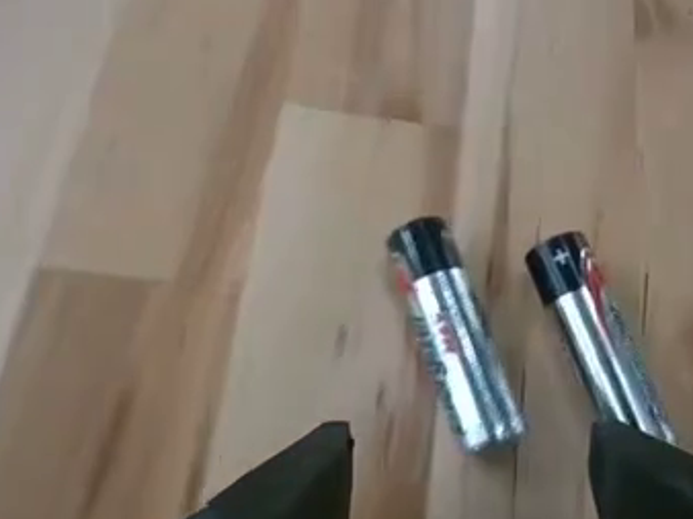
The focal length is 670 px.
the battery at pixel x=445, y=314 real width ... 0.5 inches
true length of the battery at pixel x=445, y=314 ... 1.9 inches
